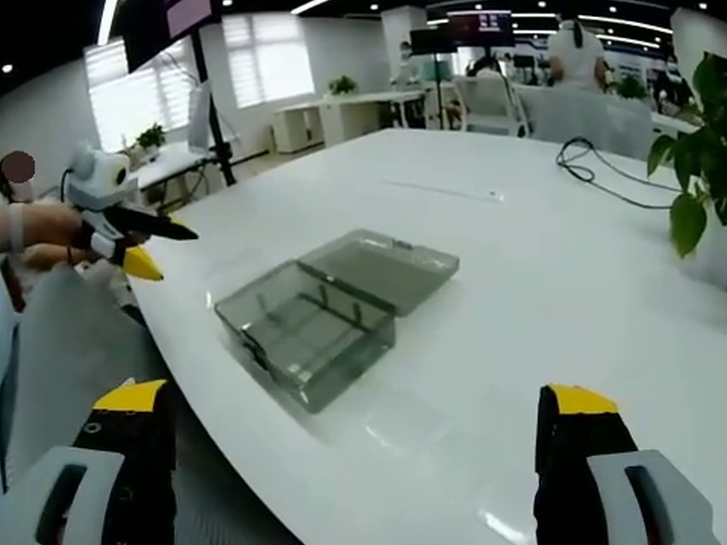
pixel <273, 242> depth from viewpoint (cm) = 53.1
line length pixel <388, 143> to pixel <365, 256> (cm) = 81.0
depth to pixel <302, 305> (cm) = 37.9
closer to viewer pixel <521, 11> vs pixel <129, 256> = pixel <129, 256>
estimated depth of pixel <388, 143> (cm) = 107.9
